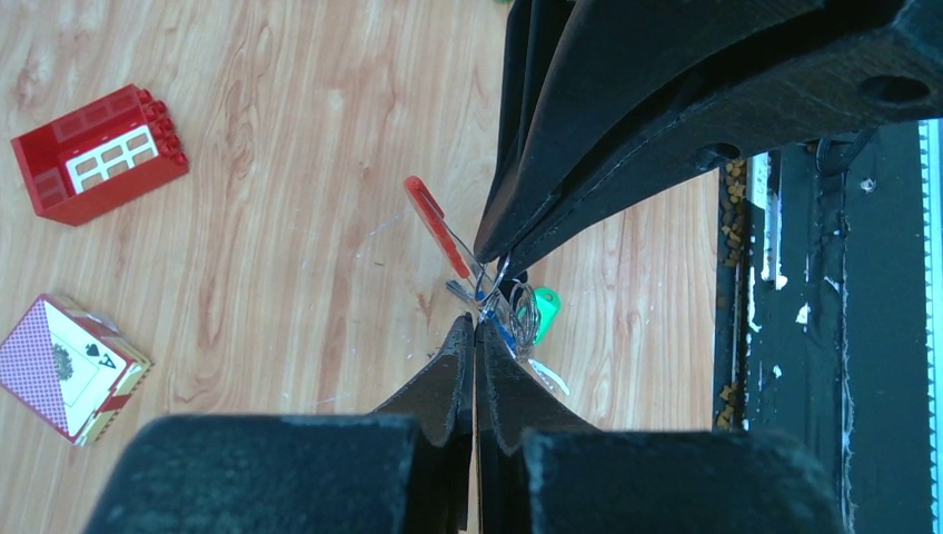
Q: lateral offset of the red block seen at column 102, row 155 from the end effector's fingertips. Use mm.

Roughly 297 millimetres left for the red block seen at column 102, row 155.

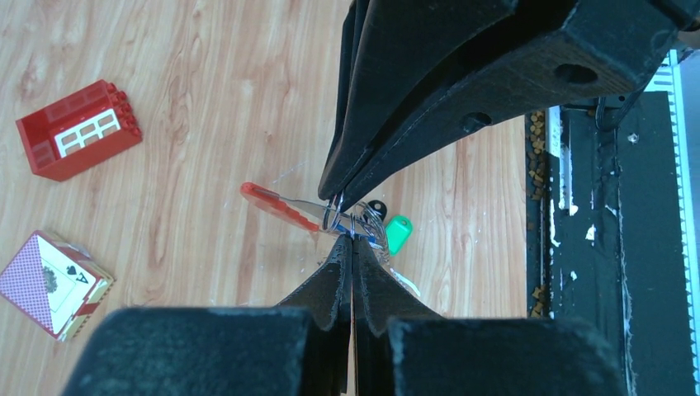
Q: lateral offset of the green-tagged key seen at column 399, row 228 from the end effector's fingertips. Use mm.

Roughly 41 millimetres right for the green-tagged key seen at column 399, row 228.

